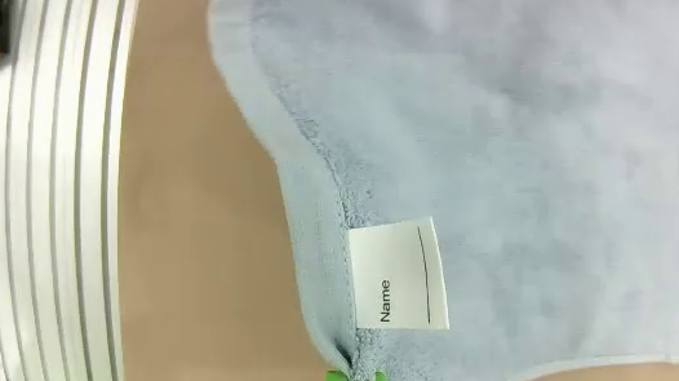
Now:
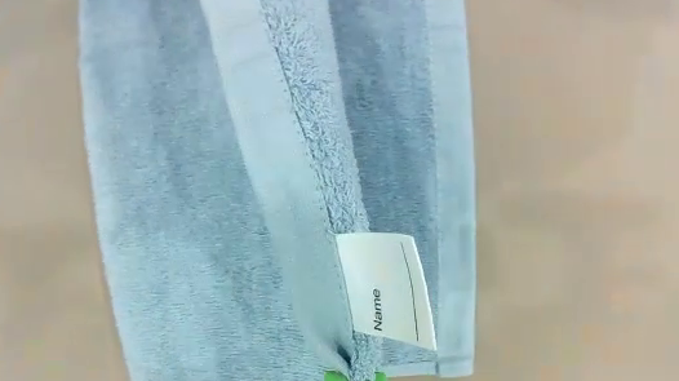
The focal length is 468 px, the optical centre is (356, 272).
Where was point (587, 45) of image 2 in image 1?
out of view
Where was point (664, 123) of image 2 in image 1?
out of view
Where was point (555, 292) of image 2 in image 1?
out of view
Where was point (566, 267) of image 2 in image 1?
out of view
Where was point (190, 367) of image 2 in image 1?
[536, 351]
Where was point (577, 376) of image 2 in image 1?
out of view
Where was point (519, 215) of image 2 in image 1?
out of view
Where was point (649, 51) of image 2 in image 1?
out of view
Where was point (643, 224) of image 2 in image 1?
out of view
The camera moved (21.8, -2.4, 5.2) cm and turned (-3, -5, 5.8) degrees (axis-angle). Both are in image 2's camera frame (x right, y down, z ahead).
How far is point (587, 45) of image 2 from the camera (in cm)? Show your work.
Same point in image 1: out of view, so can't triangulate
Depth by eye ≈ 18.3 cm
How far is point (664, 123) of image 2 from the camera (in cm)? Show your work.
Same point in image 1: out of view, so can't triangulate
Depth by eye ≈ 19.3 cm
